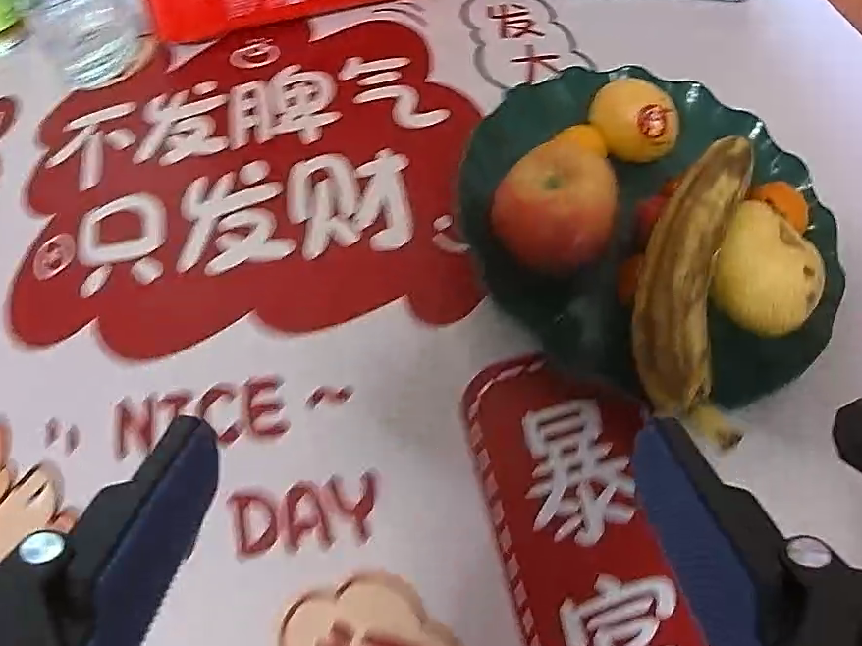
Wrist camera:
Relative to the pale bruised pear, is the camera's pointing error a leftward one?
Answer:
yes
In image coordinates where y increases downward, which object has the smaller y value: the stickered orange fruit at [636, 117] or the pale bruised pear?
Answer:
the stickered orange fruit
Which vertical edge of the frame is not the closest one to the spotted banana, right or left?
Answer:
left
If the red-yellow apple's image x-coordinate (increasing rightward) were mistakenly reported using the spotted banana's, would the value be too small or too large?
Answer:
too large
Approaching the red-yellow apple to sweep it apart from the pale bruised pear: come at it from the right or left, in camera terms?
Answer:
right
